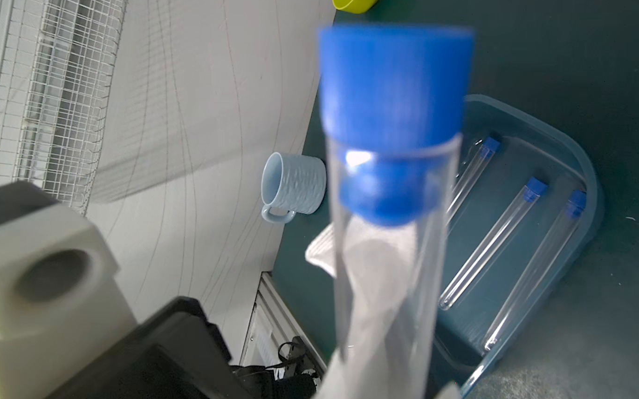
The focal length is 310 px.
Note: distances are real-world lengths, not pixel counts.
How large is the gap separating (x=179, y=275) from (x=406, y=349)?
2.248 ft

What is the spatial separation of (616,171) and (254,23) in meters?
0.606

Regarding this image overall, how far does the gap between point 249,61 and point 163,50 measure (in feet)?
0.455

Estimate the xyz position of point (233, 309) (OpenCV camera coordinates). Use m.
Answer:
(-0.183, 0.228, 0.756)

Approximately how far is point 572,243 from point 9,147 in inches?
27.34

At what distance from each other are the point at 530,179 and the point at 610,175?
0.193 feet

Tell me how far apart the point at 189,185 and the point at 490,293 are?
55.5 cm

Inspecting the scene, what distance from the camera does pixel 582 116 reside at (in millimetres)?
232

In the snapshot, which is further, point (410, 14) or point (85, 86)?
point (85, 86)

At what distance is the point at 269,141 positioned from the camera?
681 millimetres

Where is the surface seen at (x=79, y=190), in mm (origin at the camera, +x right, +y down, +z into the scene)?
(-366, -16, 559)

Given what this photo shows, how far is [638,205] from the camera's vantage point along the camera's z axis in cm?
19.4

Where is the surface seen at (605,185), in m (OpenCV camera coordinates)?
(0.225, -0.009, 0.213)

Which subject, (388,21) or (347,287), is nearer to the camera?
(347,287)

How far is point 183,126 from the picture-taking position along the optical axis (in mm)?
612

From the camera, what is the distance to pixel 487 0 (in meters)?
0.329

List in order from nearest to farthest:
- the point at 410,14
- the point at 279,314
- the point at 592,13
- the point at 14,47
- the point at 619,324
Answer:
the point at 619,324, the point at 592,13, the point at 410,14, the point at 14,47, the point at 279,314

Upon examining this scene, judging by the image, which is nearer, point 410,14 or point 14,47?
point 410,14

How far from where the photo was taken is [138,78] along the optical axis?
1.854ft

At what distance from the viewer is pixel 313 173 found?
56.7cm

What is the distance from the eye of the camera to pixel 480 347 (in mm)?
284

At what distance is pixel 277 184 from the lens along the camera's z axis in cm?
58.1

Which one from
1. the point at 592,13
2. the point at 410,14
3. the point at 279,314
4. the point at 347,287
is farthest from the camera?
the point at 279,314
